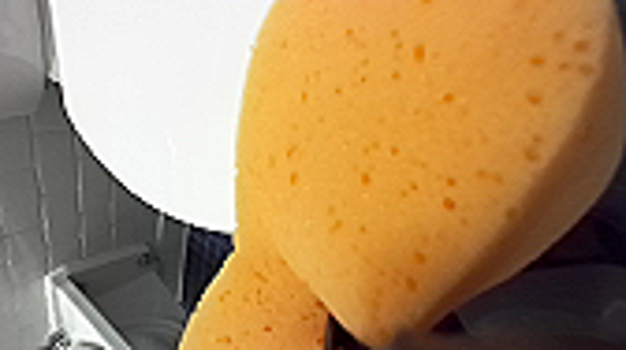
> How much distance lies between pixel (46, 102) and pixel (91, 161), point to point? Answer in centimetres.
Around 18.2 centimetres.
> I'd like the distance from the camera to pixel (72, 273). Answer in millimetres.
Around 878 millimetres.
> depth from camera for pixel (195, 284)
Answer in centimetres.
Around 125.9 centimetres.
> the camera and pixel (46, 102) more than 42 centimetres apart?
Yes.
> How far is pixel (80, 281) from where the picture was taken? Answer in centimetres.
Around 90.3 centimetres.
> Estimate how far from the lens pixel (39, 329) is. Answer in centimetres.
Around 90.4 centimetres.
